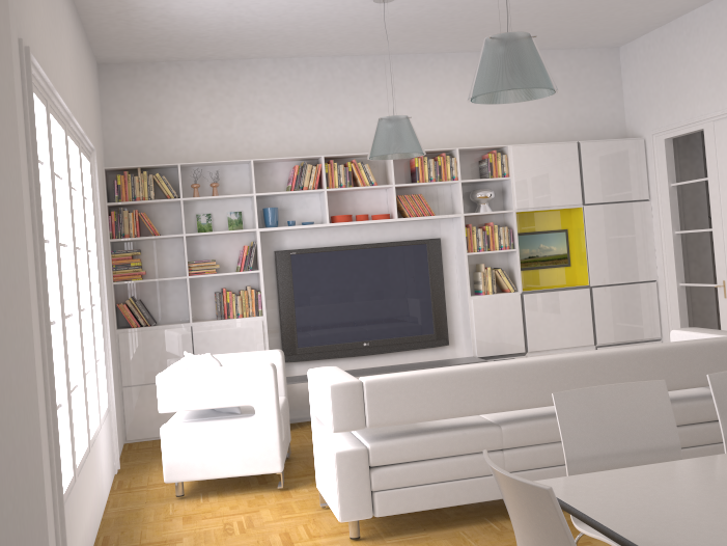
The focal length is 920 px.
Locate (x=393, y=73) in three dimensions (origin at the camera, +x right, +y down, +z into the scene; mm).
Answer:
(304, -2017, 9215)

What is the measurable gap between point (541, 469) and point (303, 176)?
4.44 m

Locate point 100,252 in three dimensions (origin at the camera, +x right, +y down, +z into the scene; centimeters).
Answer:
(-201, -16, 708)

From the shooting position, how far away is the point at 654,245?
9366 mm

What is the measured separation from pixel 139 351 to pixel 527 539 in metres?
6.40

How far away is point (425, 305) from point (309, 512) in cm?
382

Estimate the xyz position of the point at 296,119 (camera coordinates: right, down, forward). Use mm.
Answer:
(-663, -1507, 9023)

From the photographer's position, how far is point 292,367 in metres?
8.94

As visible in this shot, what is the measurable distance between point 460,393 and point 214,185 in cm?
437

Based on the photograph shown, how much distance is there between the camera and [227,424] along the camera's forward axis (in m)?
6.09

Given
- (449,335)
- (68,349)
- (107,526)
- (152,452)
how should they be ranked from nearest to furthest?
(68,349)
(107,526)
(152,452)
(449,335)

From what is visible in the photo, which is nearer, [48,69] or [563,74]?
[48,69]

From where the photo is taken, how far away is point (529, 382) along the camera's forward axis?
5.06 m

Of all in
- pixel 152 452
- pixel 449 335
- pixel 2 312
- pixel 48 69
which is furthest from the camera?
pixel 449 335

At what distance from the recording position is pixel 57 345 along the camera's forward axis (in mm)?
4638

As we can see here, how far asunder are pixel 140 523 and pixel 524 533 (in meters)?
3.75

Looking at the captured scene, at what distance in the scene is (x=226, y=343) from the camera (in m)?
8.52

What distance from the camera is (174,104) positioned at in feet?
28.8

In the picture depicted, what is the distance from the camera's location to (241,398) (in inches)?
240

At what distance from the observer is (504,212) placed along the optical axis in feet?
29.7

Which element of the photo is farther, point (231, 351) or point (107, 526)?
point (231, 351)

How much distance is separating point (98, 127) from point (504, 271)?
4.08 meters

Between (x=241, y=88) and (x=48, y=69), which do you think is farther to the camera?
(x=241, y=88)
